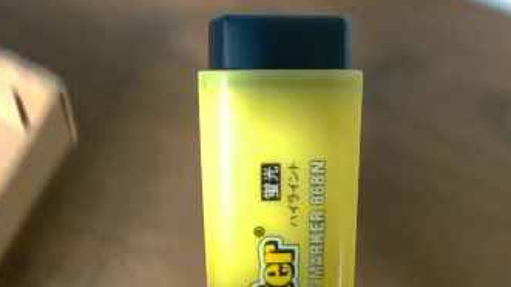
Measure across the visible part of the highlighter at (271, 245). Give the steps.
Physical size ≈ 2.4 cm
Opposite edges: (206, 245), (354, 245)
Apparent size = 354 − 206 = 148 px
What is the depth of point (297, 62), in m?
0.075
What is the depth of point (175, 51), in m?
0.302
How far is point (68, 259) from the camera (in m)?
0.266
